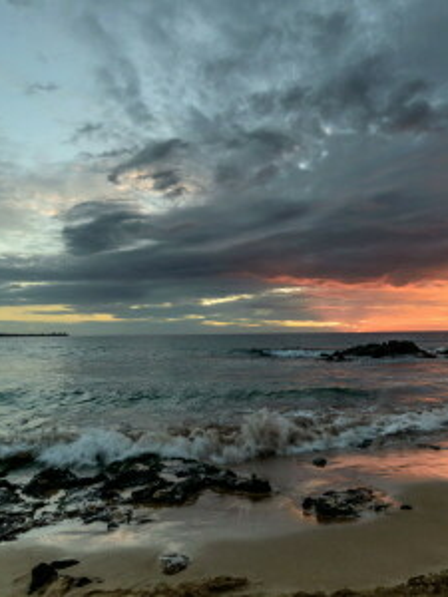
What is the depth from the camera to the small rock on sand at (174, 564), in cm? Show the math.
Edges: (159, 561), (189, 561)
Physical span across the view ≈ 34.0 cm
Apparent span = 189 - 159 = 30 px
Focal length ≈ 420 px
Depth = focal length × physical span / apparent span = 420 × 34.0 / 30 = 476.0 cm
